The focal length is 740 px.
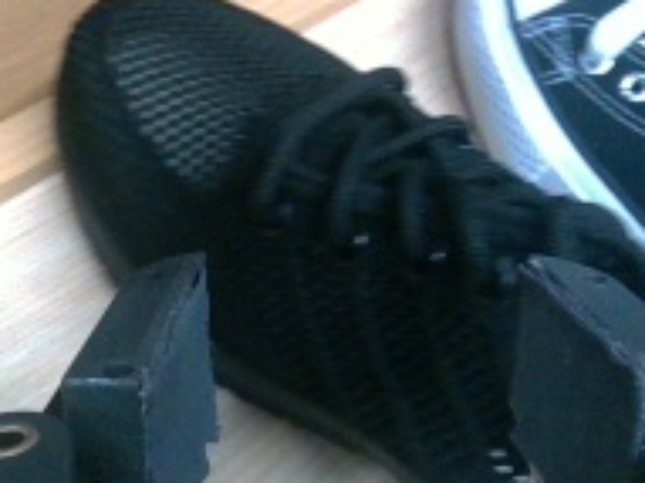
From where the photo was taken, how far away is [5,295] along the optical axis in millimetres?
221

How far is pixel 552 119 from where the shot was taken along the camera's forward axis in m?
0.247

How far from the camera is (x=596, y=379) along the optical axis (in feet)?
0.270

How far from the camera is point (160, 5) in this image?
214 millimetres

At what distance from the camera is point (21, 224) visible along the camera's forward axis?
0.233 metres

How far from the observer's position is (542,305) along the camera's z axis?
9.5 cm

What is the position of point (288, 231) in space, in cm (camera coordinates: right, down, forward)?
(-0.8, -0.2, 16.7)

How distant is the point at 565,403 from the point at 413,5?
243 mm

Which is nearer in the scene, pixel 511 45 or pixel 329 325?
pixel 329 325

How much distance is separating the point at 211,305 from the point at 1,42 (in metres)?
0.138

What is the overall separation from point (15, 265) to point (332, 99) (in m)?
0.118

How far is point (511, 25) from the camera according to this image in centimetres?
25.7

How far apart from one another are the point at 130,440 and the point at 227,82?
0.138 meters

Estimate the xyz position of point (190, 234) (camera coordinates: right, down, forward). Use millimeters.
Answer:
(-34, -2, 189)

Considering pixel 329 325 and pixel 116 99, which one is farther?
pixel 116 99

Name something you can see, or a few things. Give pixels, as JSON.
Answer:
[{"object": "black mesh shoe", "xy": [376, 271]}]

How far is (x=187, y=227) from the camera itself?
0.189 meters

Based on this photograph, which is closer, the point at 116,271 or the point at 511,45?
the point at 116,271
